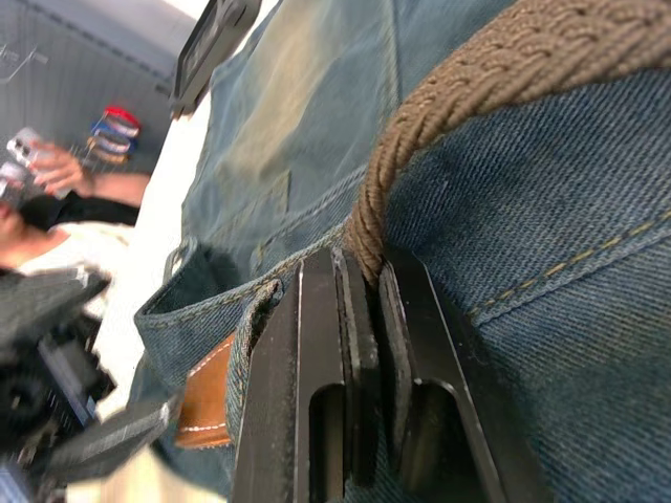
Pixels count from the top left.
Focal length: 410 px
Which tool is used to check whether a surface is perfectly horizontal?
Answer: A spirit level
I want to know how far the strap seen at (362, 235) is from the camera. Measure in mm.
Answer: About 85 mm
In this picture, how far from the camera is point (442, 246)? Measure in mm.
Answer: About 93 mm
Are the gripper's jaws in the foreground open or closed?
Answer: Nearly closed, around a braided strap
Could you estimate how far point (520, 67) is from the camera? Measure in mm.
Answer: About 66 mm
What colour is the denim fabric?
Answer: Blue
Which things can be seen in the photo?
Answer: Denim item, braided strap, gripper jaws, leather patch, person's hand
